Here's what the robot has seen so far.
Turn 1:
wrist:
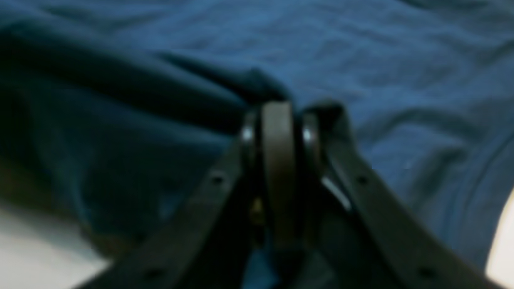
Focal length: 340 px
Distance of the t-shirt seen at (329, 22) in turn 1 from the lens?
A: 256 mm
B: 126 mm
A
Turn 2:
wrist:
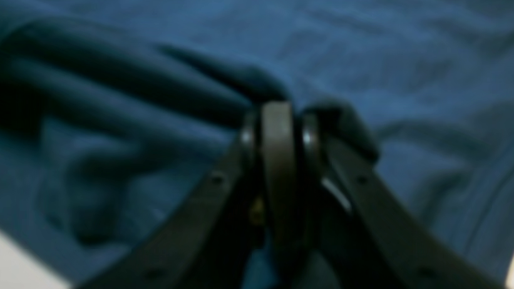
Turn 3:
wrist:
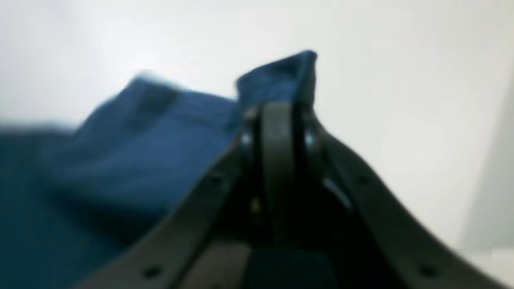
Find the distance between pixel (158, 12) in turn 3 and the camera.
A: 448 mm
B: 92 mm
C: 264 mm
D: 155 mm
C
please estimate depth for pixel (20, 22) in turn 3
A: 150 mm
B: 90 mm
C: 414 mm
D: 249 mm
D
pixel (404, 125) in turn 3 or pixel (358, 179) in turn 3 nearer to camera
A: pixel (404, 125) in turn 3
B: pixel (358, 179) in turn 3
B
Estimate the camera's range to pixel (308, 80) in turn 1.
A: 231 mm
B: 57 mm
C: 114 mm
A
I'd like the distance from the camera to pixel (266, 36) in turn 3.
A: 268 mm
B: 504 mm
A
